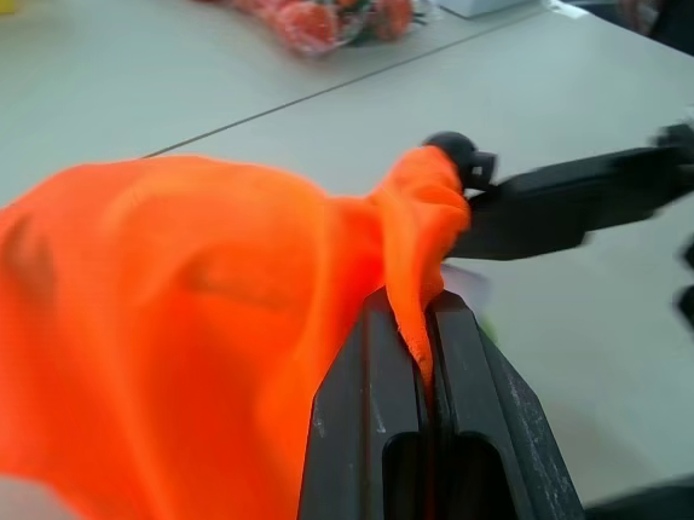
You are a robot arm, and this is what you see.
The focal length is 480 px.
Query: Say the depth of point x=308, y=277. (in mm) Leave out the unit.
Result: 108
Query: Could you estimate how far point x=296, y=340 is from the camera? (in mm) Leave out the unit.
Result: 106
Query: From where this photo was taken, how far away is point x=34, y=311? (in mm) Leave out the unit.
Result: 127
